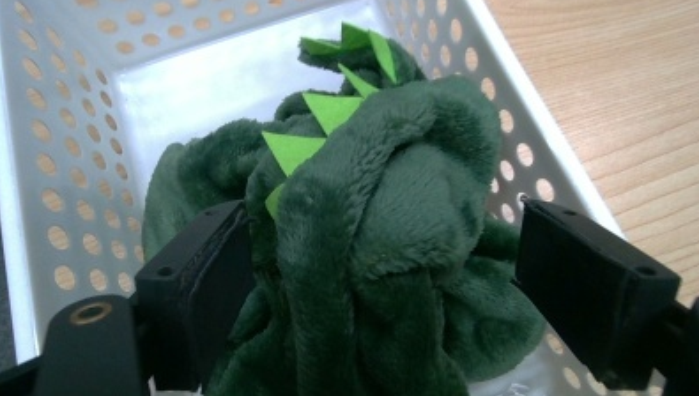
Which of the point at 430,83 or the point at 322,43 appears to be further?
the point at 322,43

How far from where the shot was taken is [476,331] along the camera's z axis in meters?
0.139

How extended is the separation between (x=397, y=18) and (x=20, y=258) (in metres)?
0.189

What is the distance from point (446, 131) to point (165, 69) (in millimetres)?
172

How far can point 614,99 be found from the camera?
0.210m

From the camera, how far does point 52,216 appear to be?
0.128 meters

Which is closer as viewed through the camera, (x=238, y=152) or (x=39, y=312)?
(x=39, y=312)

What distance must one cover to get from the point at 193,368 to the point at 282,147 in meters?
0.060

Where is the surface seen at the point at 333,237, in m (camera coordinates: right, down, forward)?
(-0.004, 0.009, 0.087)

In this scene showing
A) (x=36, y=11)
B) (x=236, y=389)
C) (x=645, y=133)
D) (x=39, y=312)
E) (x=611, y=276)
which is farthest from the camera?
(x=645, y=133)

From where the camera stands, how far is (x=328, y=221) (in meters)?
0.088

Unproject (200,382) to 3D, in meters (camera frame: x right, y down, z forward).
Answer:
(-0.027, 0.034, 0.069)

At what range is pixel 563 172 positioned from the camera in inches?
4.76

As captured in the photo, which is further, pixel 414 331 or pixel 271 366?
pixel 271 366

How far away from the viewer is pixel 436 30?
6.63 inches

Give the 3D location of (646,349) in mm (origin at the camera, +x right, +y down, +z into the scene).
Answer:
(53, 27, 69)

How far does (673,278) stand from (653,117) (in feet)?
0.619

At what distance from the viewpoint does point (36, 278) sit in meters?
0.112

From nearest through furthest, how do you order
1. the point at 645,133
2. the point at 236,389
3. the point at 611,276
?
the point at 611,276
the point at 236,389
the point at 645,133

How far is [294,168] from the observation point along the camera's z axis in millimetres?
102

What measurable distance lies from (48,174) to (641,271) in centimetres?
17.2

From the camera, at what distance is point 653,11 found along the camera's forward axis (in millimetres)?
226

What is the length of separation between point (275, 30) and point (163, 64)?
65mm
